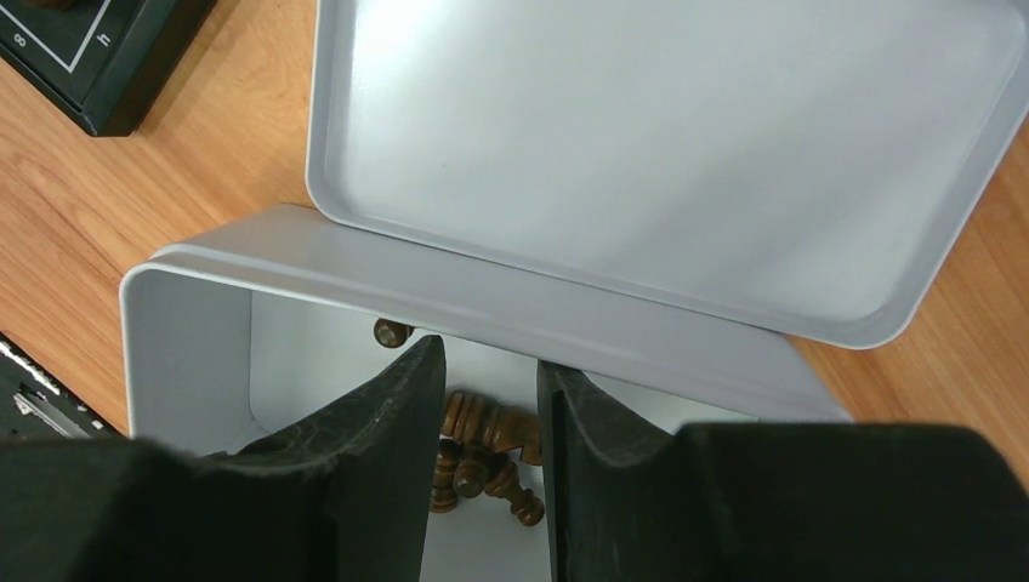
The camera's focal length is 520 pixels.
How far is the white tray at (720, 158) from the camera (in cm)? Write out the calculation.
Real size ≈ 20.0 cm
Edges: (307, 173), (990, 173)
Apparent size = 990 − 307 = 683 px
Depth = focal length × real size / apparent size = 520 × 20.0 / 683 = 15.2 cm
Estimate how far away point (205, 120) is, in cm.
17.4
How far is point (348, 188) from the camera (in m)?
0.172
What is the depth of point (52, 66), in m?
0.157
